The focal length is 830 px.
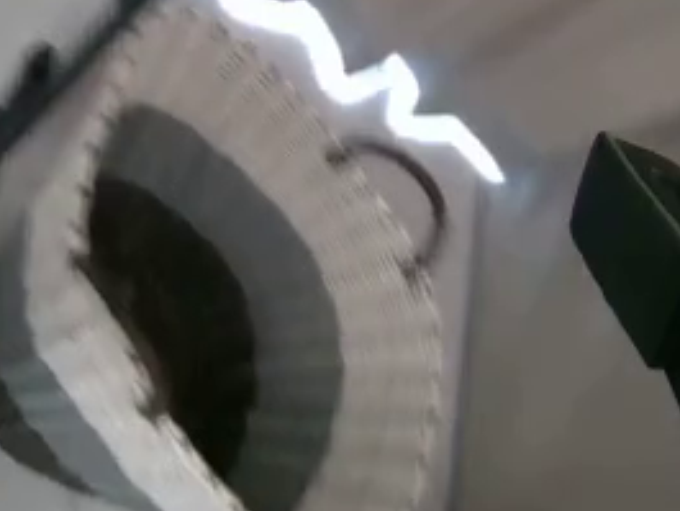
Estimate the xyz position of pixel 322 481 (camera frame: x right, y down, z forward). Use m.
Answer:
(-0.023, 0.224, 0.860)

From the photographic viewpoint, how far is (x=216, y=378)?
1049mm

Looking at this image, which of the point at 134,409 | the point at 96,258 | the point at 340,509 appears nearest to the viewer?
the point at 134,409

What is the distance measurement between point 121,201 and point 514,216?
847mm

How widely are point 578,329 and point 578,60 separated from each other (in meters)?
0.425

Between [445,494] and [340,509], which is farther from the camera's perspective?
[445,494]

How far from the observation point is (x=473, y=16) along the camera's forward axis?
133.3 centimetres

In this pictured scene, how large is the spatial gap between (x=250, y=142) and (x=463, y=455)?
2.614 ft

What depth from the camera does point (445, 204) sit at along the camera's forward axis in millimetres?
1589

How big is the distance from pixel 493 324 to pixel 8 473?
34.39 inches

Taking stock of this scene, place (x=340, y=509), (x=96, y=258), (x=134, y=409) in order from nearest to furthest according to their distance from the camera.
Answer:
(x=134, y=409), (x=340, y=509), (x=96, y=258)

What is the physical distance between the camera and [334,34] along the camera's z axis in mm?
1431

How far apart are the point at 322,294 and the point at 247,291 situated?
13.0cm

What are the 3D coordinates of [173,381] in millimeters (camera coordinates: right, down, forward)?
(-217, 161, 1063)

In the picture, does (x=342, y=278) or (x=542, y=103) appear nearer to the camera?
(x=342, y=278)

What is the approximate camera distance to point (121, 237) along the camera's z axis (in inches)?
40.29

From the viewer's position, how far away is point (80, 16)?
1.131 m

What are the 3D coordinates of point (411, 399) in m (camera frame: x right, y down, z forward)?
(0.063, 0.135, 0.827)

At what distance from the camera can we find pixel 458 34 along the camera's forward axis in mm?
1377

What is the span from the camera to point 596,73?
1.357 metres

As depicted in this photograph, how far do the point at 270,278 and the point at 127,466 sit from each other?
0.320 meters

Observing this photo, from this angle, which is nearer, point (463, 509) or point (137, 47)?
point (137, 47)

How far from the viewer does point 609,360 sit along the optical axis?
134.8 cm
